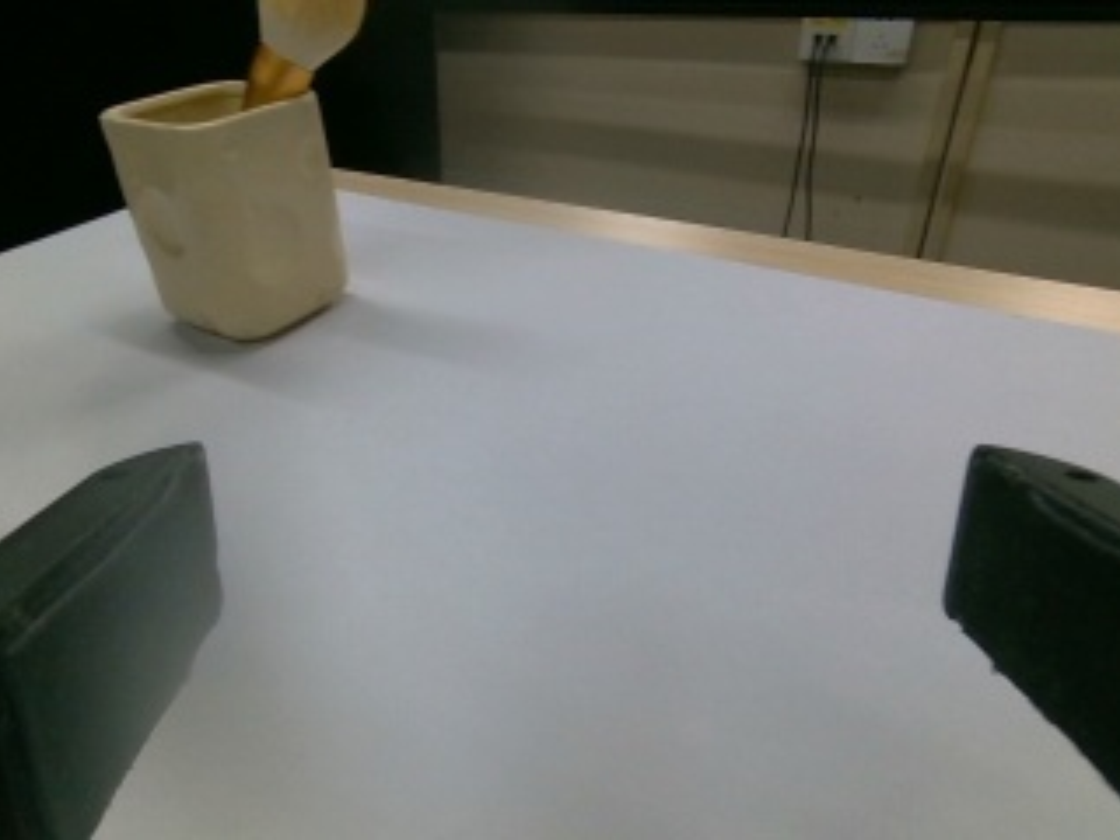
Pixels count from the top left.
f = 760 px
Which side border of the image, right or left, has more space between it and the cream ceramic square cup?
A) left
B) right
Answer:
B)
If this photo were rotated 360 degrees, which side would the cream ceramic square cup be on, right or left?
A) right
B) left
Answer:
B)
